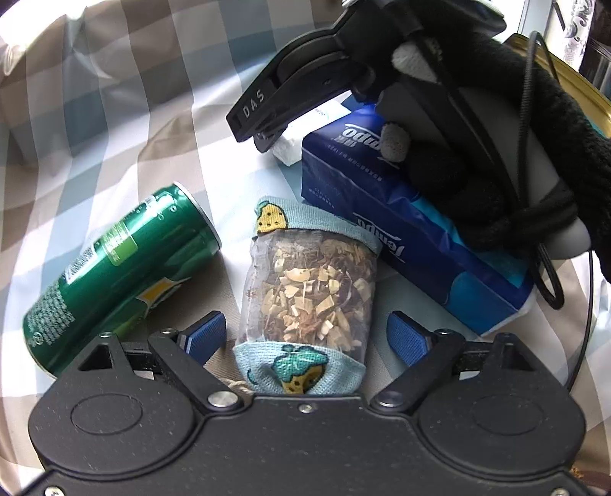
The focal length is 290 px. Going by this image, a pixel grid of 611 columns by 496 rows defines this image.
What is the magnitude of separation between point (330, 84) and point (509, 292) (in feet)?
0.437

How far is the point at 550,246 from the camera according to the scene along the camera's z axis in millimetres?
87

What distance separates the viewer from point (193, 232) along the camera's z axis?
148 millimetres

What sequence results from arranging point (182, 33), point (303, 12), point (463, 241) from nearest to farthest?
1. point (463, 241)
2. point (182, 33)
3. point (303, 12)

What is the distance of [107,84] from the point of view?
0.256 m

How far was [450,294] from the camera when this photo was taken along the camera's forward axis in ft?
0.480

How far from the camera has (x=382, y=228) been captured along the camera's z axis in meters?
0.156

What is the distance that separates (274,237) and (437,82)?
0.098 metres

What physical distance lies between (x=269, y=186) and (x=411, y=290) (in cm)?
12.9

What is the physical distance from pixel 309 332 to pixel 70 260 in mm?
226

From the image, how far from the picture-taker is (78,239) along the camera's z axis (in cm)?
20.0

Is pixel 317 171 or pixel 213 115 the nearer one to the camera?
pixel 317 171

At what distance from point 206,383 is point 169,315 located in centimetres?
11.2

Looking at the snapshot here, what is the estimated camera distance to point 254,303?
12.3cm

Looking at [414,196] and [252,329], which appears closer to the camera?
[252,329]

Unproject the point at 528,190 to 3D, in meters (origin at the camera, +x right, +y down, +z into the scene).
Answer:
(0.088, -0.023, 0.087)

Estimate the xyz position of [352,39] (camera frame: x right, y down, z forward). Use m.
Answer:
(0.018, -0.086, 0.093)

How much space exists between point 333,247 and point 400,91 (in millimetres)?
86

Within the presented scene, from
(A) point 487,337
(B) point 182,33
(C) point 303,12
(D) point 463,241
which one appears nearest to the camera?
(D) point 463,241

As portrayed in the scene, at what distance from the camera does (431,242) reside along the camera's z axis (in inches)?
5.32

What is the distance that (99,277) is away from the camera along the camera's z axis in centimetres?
12.1

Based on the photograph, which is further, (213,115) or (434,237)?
(213,115)

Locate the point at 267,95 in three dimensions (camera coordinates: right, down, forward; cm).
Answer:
(-2.0, -7.3, 12.1)
